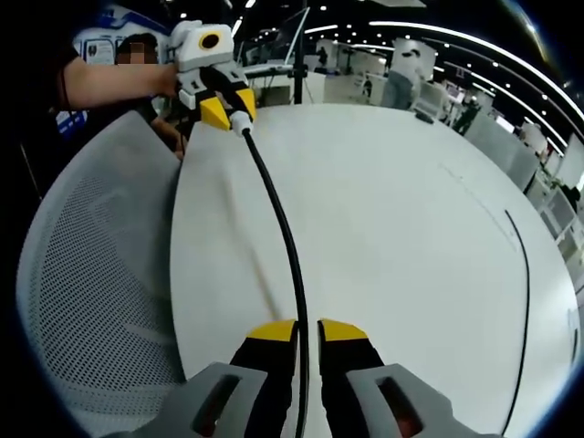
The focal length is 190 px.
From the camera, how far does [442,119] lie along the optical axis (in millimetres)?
1949

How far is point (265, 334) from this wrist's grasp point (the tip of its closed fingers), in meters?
0.05

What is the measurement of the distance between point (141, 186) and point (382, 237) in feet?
1.11

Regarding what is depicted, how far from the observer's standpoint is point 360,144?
389 millimetres

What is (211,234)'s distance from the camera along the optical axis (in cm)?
21.6

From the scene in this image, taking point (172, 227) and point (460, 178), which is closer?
point (172, 227)

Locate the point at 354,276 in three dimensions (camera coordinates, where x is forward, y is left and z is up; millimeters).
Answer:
(187, -56, -52)

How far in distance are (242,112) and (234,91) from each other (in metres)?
0.04

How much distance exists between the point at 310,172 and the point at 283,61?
0.49 meters

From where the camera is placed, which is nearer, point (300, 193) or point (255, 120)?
point (300, 193)

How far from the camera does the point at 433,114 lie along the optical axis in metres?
1.95

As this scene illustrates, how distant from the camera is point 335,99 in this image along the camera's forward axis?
11.133 feet

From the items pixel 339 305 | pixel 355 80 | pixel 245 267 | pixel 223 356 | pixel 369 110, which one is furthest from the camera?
pixel 355 80

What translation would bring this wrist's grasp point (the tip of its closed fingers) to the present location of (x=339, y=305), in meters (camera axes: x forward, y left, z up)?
(0.042, -0.034, -0.012)

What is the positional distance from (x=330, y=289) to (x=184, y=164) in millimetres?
348

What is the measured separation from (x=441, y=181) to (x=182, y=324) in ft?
1.61

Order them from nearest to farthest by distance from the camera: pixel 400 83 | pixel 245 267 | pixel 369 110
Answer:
pixel 245 267, pixel 369 110, pixel 400 83

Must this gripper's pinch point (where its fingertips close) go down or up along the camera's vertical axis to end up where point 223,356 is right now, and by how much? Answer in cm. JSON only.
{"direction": "down", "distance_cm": 5.1}

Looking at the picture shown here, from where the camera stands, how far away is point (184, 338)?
13.4cm

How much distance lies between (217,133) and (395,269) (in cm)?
47.8

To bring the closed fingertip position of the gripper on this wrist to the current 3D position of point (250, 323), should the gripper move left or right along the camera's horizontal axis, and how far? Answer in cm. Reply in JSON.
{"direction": "left", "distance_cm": 4.7}

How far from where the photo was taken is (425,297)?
0.550 ft

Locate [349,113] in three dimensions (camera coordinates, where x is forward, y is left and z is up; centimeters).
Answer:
(55.7, -17.1, 37.9)

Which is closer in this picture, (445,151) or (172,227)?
(172,227)

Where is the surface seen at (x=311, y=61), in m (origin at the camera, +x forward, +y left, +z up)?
(2.094, -0.186, 2.441)

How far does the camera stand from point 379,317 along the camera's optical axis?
0.16 m

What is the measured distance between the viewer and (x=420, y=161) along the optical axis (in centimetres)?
36.9
